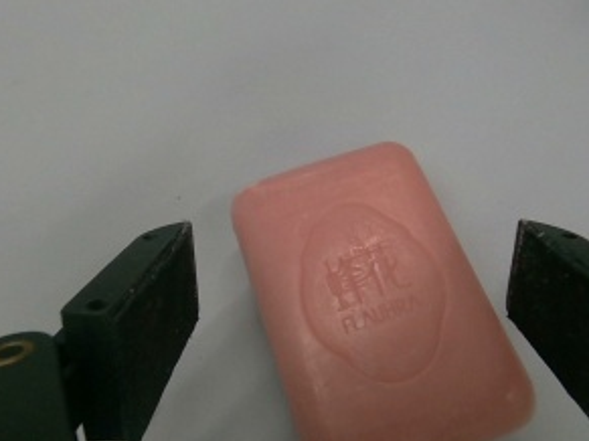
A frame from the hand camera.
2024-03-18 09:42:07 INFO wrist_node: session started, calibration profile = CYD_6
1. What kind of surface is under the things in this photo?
A plain, light grey surface
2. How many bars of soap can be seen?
There is one bar of soap.
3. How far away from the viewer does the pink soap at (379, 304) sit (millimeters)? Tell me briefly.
102 mm or so.
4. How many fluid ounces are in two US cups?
Two US cups hold 16 US fluid ounces.
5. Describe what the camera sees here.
A pink, rectangular soap with rounded corners lies at an angle on a plain pale grey surface. An oval with raised markings and lettering is pressed into its top. Dark gripper fingers show at the left and right edges of the view.
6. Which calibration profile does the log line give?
CYD_6
